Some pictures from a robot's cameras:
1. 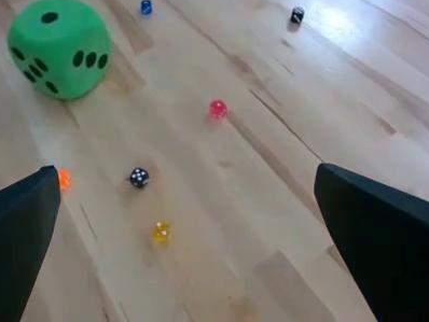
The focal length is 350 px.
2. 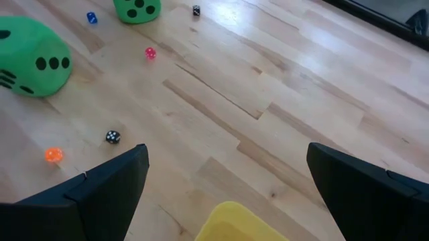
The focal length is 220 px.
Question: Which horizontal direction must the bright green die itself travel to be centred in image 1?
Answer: right

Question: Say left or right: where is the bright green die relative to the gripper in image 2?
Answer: left

